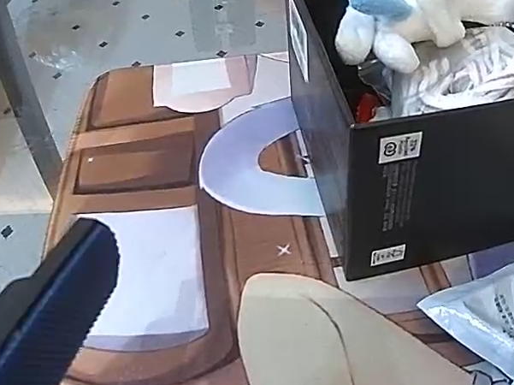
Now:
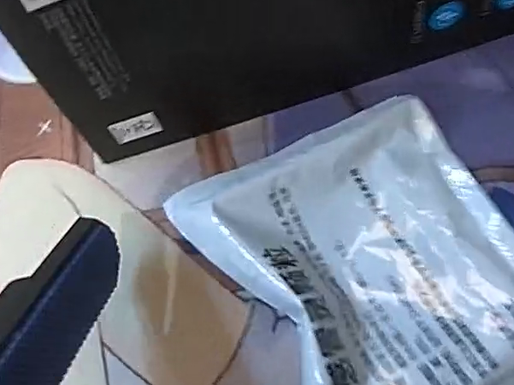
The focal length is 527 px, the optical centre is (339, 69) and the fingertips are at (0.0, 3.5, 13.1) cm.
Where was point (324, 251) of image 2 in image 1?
out of view
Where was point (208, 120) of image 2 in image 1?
[427, 255]
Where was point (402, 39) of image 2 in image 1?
out of view
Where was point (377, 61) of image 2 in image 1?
out of view
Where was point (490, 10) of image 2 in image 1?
out of view
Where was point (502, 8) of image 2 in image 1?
out of view
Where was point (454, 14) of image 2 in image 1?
out of view
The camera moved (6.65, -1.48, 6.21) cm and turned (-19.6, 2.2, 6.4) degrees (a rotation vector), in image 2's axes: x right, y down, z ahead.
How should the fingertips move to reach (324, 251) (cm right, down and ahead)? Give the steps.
In image 1: out of view, so can't triangulate
Estimated depth ≈ 11.4 cm
Right of the camera ≈ -0.4 cm
Down from the camera ≈ 4.1 cm
From the fingertips = (right, down, depth) - fingertips = (-0.4, 4.1, 11.4) - (0.0, 3.5, 13.1) = (-0.4, 0.6, -1.7) cm
Between the fingers? yes
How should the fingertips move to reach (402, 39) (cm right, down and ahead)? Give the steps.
In image 1: out of view, so can't triangulate
Estimated depth ≈ 13.9 cm
Right of the camera = (x - centre x) * depth / focal length = (402 - 339) * 13.9 / 527 = 1.7 cm
Down from the camera = (y - centre y) * depth / focal length = (39 - 69) * 13.9 / 527 = -0.8 cm
From the fingertips = (right, down, depth) - fingertips = (1.7, -0.8, 13.9) - (0.0, 3.5, 13.1) = (1.7, -4.3, 0.8) cm
Between the fingers? no
